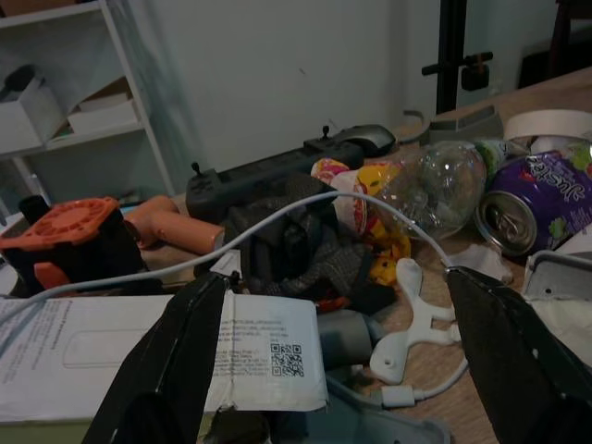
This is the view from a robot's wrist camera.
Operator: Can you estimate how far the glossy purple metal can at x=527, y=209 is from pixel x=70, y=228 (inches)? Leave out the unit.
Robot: 12.1
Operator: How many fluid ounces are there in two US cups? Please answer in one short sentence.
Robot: There are 16 US fluid ounces in two US cups.
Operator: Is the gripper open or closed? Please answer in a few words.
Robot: The gripper is open.
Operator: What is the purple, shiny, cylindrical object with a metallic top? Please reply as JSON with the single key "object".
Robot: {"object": "drink can"}
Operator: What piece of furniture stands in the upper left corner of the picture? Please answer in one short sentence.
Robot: It is a white shelving unit.
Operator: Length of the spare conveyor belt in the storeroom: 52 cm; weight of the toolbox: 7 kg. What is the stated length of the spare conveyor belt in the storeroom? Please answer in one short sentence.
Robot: The spare conveyor belt is stated to be 52 cm long.
